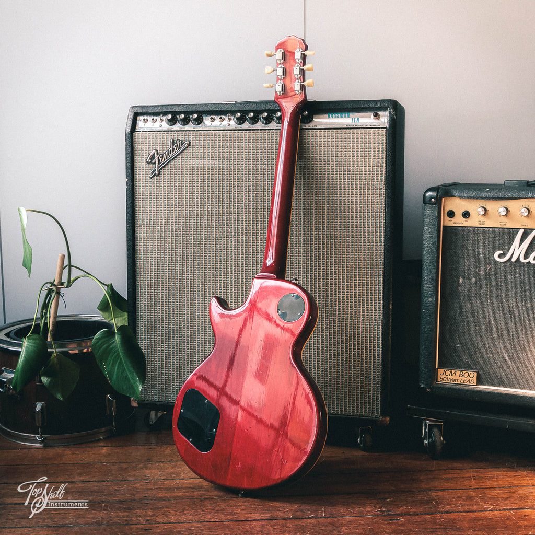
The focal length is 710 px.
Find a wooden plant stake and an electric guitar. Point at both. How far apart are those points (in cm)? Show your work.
Wooden plant stake: pixel (57, 295), depth ≈ 172.3 cm
Electric guitar: pixel (259, 347), depth ≈ 150.1 cm
Offset across the image ≈ 50.4 cm
Depth offset = 172.3 - 150.1 = 22.2 cm
Straight-line distance = √(offset across the image² + depth offset²) = √(50.4² + 22.2²) = 55.1 cm
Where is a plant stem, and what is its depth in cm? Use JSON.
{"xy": [66, 244], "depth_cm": 171.8}
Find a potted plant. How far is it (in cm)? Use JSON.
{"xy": [103, 346], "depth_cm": 159.6}
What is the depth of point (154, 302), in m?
1.756
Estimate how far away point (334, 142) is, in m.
1.645
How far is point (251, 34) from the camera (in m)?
1.970
